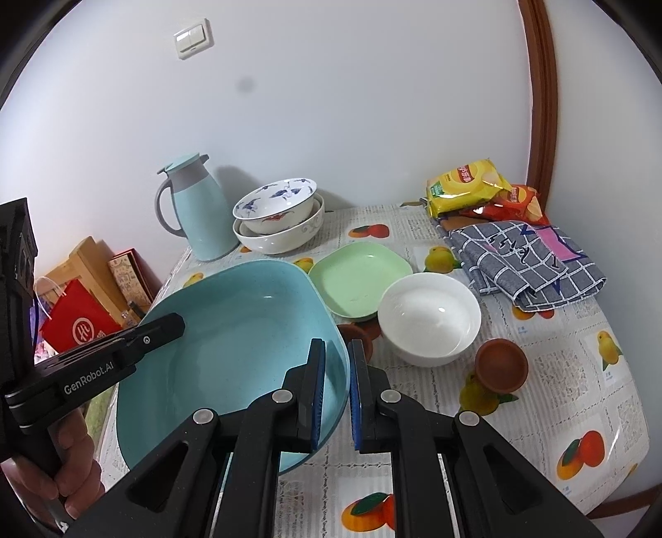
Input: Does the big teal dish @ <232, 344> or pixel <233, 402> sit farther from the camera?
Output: The big teal dish @ <232, 344>
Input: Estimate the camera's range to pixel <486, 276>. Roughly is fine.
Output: 320 mm
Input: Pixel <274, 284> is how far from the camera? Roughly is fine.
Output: 172 mm
